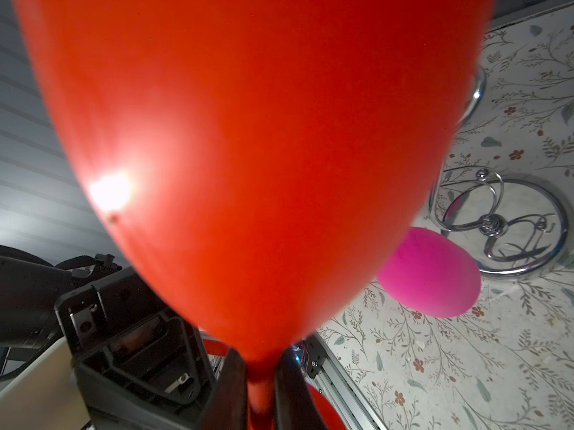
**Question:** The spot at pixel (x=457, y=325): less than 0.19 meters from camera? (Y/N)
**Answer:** N

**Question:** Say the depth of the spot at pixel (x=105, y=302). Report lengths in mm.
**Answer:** 138

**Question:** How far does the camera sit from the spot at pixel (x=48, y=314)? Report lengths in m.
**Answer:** 0.17

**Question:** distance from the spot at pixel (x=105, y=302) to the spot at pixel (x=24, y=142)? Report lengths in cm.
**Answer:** 71

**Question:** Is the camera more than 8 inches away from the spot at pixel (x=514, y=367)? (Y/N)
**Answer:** Y

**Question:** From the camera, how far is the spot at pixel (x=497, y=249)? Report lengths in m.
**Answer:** 0.38

